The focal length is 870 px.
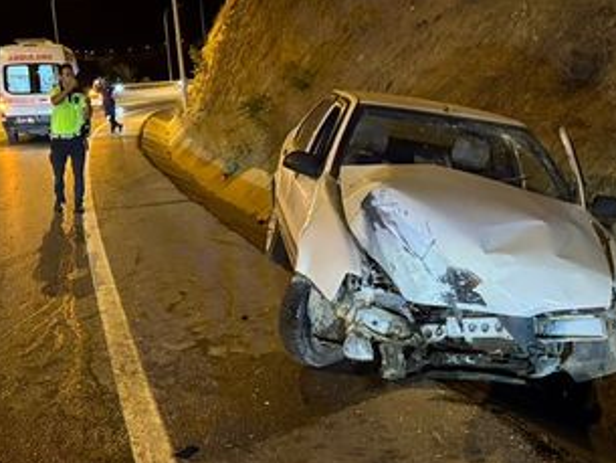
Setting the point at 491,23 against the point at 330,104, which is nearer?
the point at 330,104

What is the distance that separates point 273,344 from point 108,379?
1222 millimetres

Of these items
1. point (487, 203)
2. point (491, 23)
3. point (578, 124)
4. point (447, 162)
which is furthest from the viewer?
point (491, 23)

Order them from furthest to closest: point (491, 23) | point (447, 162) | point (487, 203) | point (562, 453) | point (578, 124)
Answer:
point (491, 23)
point (578, 124)
point (447, 162)
point (487, 203)
point (562, 453)

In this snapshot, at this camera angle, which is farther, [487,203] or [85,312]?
[85,312]

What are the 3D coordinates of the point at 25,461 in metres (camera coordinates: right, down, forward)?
(-1.41, 1.15, 4.30)

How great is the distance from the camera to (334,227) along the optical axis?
5218mm

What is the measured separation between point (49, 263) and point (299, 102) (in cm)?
876

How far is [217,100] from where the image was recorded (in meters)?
21.1

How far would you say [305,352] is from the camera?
5.54 m

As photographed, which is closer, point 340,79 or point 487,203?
point 487,203

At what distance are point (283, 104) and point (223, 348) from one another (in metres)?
11.4

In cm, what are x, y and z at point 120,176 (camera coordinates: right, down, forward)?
(-341, -99, 1578)

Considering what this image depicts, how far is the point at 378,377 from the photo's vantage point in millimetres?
5441

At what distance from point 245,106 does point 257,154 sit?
2.48 meters

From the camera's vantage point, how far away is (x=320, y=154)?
6.73 metres

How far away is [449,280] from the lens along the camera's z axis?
4765 mm

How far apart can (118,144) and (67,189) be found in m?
9.74

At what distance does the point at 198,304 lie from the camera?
711cm

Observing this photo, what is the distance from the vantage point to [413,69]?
14.2 metres

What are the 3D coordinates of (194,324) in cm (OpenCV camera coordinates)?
(-85, 70, 655)

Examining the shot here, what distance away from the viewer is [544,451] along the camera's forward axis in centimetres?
446

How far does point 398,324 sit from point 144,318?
2605 millimetres
